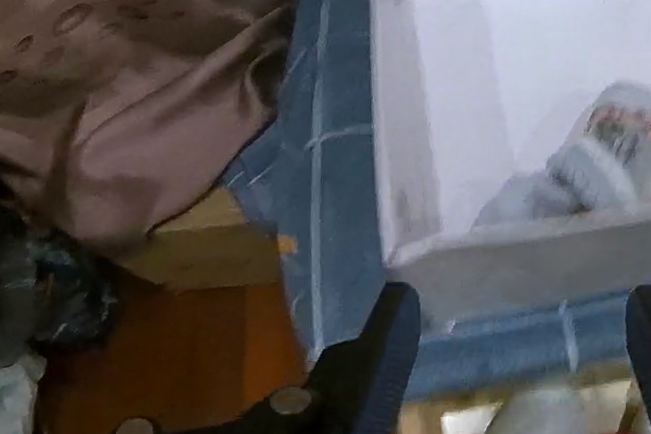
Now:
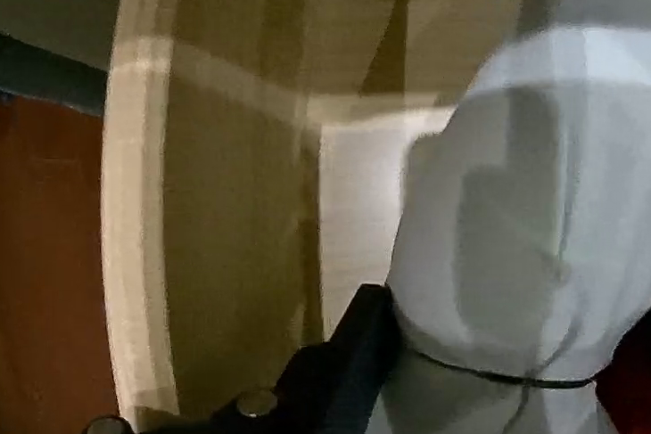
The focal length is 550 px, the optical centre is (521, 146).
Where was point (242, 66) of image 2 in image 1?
[427, 404]
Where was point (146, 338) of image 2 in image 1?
out of view
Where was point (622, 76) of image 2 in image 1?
[548, 402]
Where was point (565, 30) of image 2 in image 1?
[531, 392]
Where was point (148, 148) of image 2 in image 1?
out of view
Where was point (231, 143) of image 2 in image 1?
[429, 429]
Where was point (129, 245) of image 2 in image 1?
out of view
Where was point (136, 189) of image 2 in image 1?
out of view
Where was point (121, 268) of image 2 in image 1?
out of view
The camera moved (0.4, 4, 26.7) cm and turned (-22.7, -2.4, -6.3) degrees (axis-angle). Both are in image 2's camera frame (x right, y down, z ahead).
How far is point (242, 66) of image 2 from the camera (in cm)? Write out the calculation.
Same point in image 1: (427, 404)
Lens distortion: too large to triangulate
Estimated depth: about 10.9 cm
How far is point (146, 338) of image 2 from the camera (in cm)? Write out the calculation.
Same point in image 1: out of view, so can't triangulate
Estimated depth: about 7.5 cm
